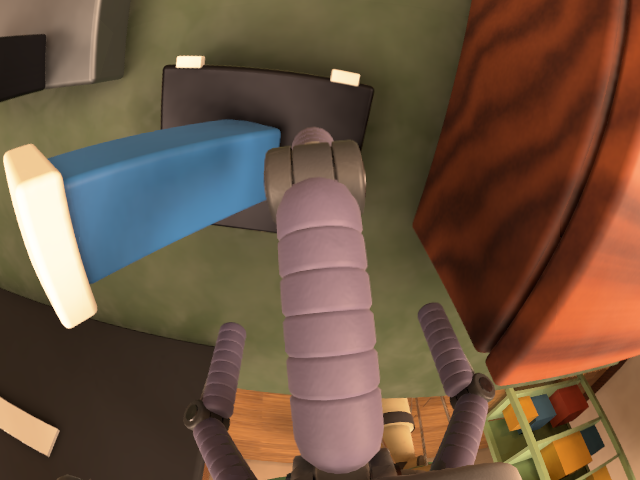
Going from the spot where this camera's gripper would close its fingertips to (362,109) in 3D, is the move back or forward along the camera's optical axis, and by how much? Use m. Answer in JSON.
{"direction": "forward", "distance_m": 0.023}

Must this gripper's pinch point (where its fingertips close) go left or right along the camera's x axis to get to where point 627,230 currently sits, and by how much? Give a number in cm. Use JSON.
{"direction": "right", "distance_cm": 10.6}

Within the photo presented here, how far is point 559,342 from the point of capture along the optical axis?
9.8 centimetres

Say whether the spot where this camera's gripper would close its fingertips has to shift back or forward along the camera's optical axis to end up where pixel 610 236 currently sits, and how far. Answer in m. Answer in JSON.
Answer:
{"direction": "back", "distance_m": 0.061}

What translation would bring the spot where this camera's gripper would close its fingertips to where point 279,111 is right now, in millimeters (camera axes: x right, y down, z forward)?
(-25, -85, 22)

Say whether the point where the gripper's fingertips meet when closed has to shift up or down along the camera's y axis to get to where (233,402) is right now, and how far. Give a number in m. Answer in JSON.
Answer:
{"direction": "down", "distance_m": 0.053}

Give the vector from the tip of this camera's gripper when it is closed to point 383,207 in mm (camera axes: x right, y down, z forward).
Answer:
(46, -41, 98)

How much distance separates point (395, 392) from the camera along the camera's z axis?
1.231 ft

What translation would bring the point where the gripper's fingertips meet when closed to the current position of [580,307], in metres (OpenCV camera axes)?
(0.099, 0.010, -0.044)

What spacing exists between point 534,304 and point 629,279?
5.1 cm

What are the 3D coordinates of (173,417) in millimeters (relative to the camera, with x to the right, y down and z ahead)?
(-135, 164, 227)

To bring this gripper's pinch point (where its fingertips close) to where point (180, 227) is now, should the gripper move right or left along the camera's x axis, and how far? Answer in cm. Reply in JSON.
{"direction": "left", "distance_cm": 6.0}

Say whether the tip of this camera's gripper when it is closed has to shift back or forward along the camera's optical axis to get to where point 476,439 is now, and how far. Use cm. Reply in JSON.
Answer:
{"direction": "back", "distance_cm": 5.2}

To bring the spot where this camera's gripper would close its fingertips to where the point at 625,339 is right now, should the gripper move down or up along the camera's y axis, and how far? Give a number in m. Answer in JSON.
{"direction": "down", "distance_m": 0.043}

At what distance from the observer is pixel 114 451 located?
7.04 inches

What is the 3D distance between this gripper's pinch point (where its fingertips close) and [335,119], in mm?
86

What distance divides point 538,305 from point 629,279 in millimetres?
50

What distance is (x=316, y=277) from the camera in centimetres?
4.1

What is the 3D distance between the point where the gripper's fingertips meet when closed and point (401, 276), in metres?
0.152

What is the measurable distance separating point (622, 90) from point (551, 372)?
0.423 feet
